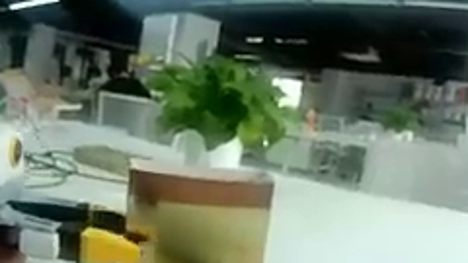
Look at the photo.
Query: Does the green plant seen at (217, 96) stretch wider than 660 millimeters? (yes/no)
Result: no
